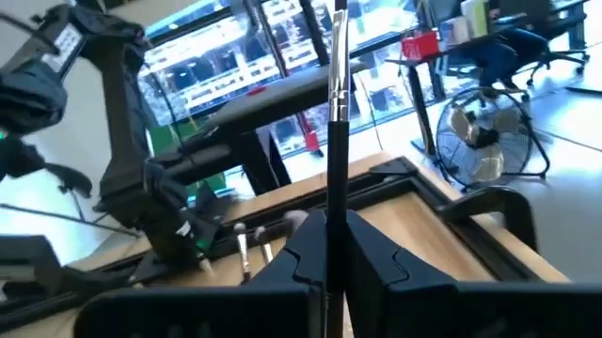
[request] Report the point-to-point distance between pixel (405, 281) and pixel (503, 227). In meters, please.
[reply] 0.29 m
[request] Pixel (539, 108) or pixel (162, 182), farther from camera?
[reply] pixel (539, 108)
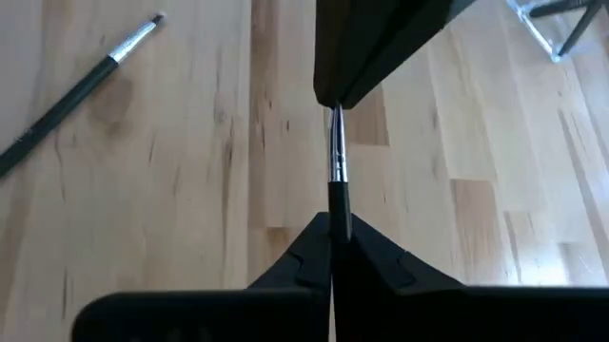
[request] Report the point-to-point distance between pixel (20, 233) and pixel (350, 104). In meters, please.
[reply] 0.13 m
[request] Pixel (350, 104) or pixel (571, 125), farther from camera?
[reply] pixel (571, 125)
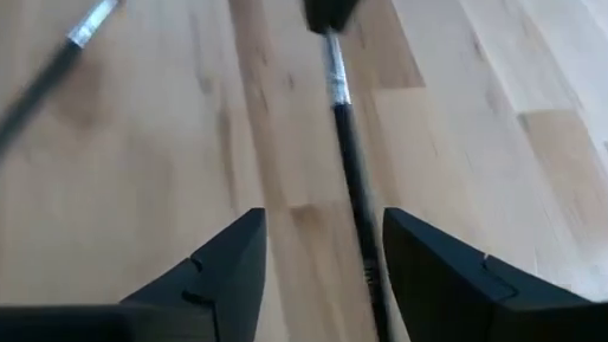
[request] Report the point-to-point distance between pixel (52, 281) and pixel (76, 169). In meters, please.
[reply] 0.04 m
[request] Pixel (269, 42) or pixel (52, 281), farther from camera?
[reply] pixel (269, 42)
